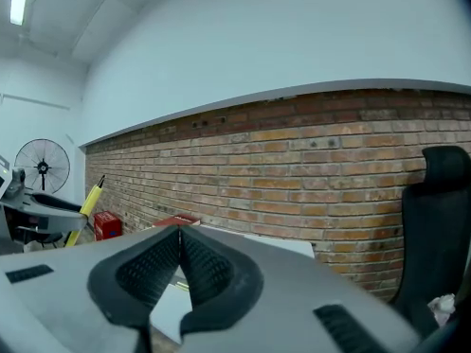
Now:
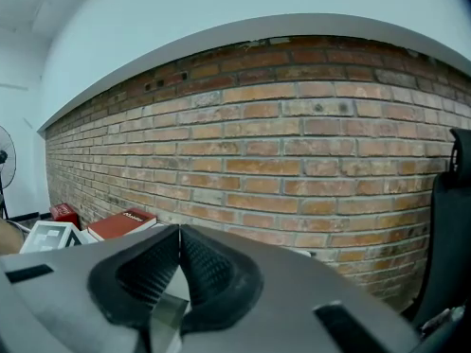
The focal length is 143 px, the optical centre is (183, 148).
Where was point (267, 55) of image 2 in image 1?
[280, 108]
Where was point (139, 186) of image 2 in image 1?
[187, 197]
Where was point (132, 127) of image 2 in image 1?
[182, 153]
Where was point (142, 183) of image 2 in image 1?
[190, 194]
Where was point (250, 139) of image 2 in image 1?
[268, 165]
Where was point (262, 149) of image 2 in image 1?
[275, 172]
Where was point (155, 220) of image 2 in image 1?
[199, 222]
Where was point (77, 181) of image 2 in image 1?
[124, 192]
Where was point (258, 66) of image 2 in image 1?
[274, 116]
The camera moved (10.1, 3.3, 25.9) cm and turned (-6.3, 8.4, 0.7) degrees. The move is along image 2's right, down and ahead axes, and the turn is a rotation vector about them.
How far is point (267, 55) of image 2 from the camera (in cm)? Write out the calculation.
Match in image 1: (280, 108)
Lens distortion: too large to triangulate
Depth by eye ≈ 37.4 cm
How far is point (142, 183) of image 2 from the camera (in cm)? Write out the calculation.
Match in image 1: (190, 194)
Lens distortion: small
Without the rotation = (190, 194) rotated by (6.3, -8.4, -0.7) degrees = (170, 177)
Parallax in x = 170 − 142 = 28 px
Pixels from centre = 170 − 183 = -13 px
Depth = (focal length × move right − pixels from centre × move ahead) / parallax = (143 × 10.1 − (-13) × 25.9) / 28 = (1444.3 − (-336.7)) / 28 = 1781 / 28 = 63.6 cm
